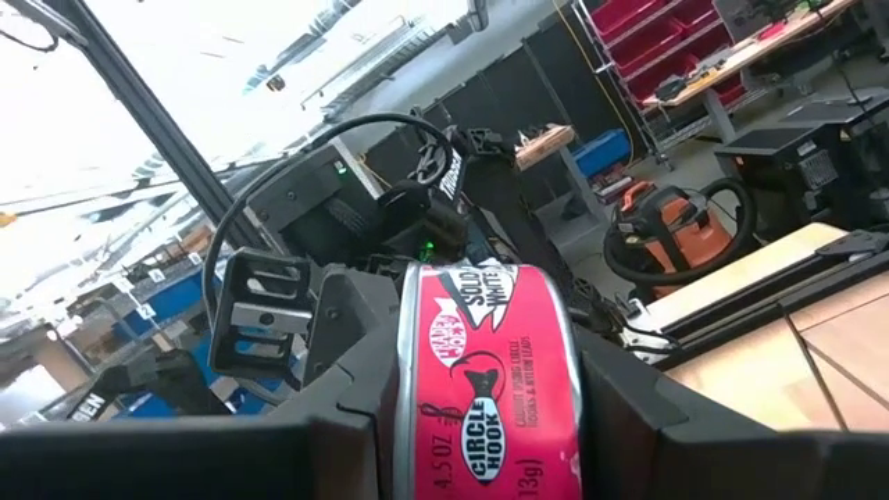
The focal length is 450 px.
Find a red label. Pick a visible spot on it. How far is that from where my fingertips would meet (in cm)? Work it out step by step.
Where the fingertips would meet: pixel (490, 328), depth ≈ 10.9 cm
Red label: pixel (495, 449), depth ≈ 7.4 cm
Forward = object depth - fingertip depth = 7.4 - 10.9 = -3.5 cm
Right of the fingertips ≈ -0.3 cm
Down from the fingertips ≈ 1.4 cm
Total distance = √(forward² + right² + down²) = √((-3.5)² + (-0.3)² + 1.4²) = 3.8 cm
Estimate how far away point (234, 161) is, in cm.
453.1
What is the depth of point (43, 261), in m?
3.468
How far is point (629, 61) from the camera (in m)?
3.659
